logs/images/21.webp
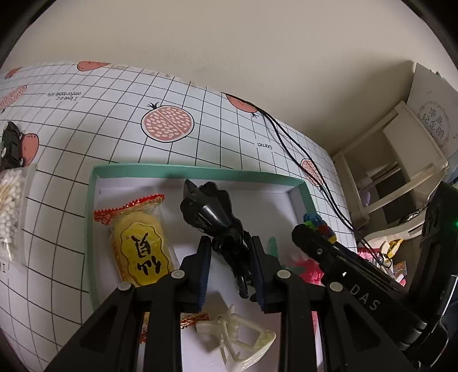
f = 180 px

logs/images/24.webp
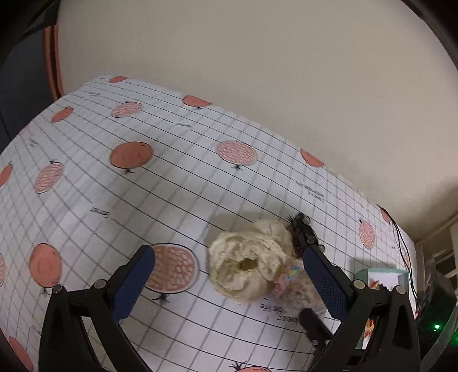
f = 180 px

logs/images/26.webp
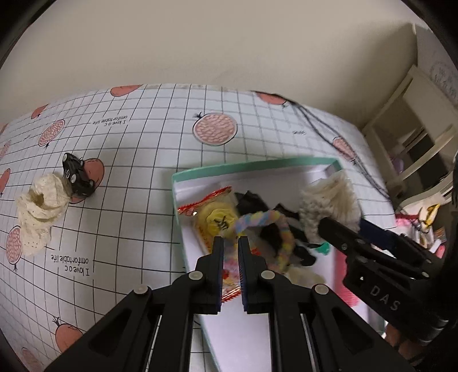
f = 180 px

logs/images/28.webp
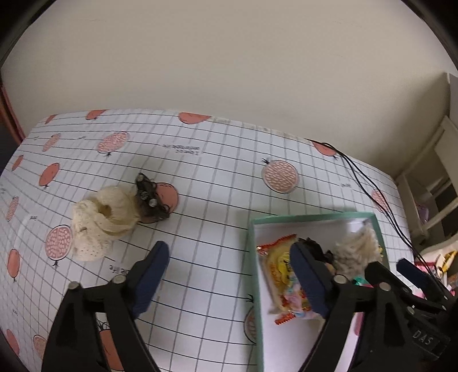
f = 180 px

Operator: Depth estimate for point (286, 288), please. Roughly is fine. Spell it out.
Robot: one hundred fifty-six millimetres
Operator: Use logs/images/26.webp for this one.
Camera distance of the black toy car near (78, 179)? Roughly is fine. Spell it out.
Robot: one hundred thirty-eight millimetres
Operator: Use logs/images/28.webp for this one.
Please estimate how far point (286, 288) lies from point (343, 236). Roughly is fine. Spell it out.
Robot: one hundred forty-one millimetres
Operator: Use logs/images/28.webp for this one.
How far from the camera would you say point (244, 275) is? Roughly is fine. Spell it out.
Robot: one hundred ninety-one millimetres
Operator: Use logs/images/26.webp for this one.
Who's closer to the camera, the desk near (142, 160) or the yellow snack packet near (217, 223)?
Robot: the yellow snack packet
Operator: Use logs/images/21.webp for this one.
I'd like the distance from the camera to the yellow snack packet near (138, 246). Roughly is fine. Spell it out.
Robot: ninety-six millimetres
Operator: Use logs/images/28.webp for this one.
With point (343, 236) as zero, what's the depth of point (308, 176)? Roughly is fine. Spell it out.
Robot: fifty-nine millimetres
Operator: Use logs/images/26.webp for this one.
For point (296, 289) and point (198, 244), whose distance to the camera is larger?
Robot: point (198, 244)
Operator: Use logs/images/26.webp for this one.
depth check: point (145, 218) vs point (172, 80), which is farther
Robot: point (172, 80)
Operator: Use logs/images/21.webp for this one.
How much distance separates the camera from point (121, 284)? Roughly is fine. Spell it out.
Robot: sixty-three millimetres
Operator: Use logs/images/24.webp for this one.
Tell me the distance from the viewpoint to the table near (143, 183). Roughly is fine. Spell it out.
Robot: two hundred nineteen millimetres
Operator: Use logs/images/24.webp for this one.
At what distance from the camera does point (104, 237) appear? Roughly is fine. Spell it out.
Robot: one hundred sixty-seven millimetres
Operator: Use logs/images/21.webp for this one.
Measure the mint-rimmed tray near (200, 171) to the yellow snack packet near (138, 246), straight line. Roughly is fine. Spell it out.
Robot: eighty millimetres
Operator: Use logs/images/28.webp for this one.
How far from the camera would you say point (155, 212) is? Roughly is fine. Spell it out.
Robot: one hundred ninety millimetres
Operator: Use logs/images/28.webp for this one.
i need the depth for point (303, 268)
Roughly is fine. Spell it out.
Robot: eighty-seven millimetres
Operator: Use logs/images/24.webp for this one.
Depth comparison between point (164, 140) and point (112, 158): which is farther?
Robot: point (164, 140)
